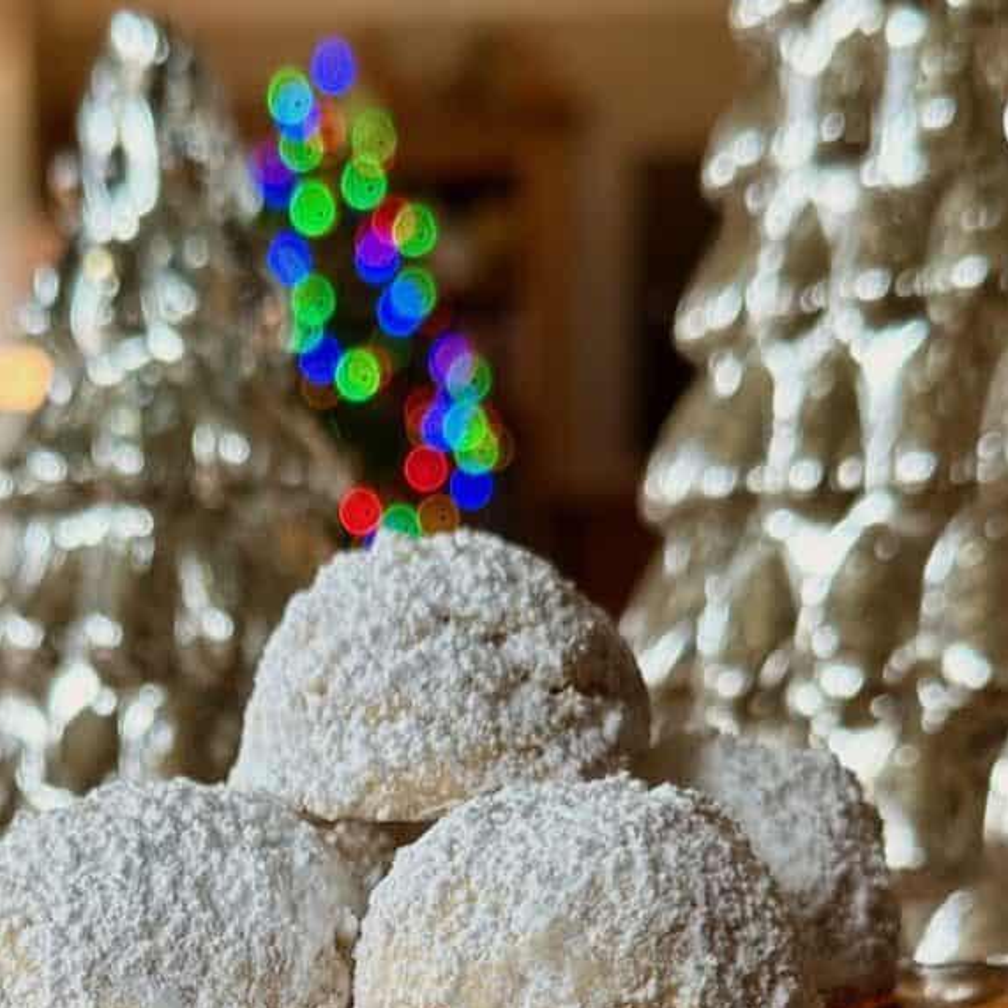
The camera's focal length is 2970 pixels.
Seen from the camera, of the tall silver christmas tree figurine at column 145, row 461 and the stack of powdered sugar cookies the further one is the tall silver christmas tree figurine.
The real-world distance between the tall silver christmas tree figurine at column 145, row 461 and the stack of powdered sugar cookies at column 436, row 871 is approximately 13.1 centimeters.
